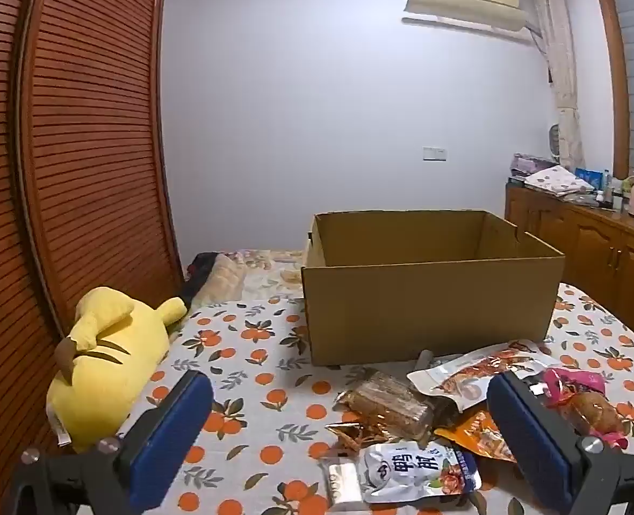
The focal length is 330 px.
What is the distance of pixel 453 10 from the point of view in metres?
1.609

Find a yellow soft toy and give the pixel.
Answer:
(106, 361)

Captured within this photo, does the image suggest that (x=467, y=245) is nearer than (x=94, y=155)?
Yes

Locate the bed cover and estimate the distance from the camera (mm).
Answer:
(245, 513), 191 mm

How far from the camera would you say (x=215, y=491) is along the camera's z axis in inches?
8.21

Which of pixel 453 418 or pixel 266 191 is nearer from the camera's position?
pixel 453 418

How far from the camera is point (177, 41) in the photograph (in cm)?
182.4

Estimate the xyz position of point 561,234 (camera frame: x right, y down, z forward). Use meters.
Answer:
(1.398, -0.158, 1.522)

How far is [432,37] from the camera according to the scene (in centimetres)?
181.3

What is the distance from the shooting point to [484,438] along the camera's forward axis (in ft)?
0.718

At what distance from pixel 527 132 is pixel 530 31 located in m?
0.877

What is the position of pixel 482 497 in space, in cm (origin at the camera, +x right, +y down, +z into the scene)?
(12.2, 18.2, 17.8)

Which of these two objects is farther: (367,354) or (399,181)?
(399,181)

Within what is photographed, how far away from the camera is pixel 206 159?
2116 mm

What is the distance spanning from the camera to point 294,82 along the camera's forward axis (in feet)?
6.398

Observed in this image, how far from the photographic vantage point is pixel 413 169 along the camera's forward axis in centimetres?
213.8

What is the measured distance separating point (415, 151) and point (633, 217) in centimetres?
146.4

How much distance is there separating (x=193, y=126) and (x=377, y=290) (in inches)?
84.96

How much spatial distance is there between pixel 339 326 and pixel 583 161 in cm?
226.4
